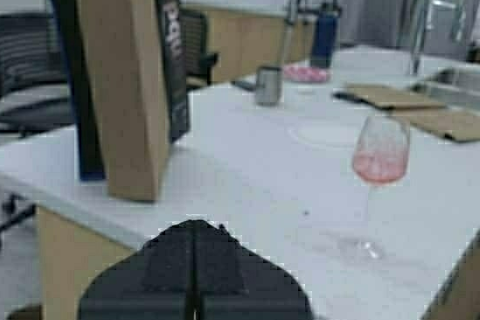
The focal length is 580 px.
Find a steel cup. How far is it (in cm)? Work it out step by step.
Pixel: (267, 85)
Endpoints: (267, 106), (270, 66)
Apparent size = √((270 - 267)² + (106 - 66)²) = 40 px
True size ≈ 11.4 cm
Depth = focal length · true size / apparent size = 580 · 11.4 / 40 = 165.3 cm
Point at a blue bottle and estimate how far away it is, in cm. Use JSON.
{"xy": [323, 38], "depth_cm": 216.9}
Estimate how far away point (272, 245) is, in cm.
94.6
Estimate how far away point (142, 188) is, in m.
1.046
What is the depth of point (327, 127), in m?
1.511
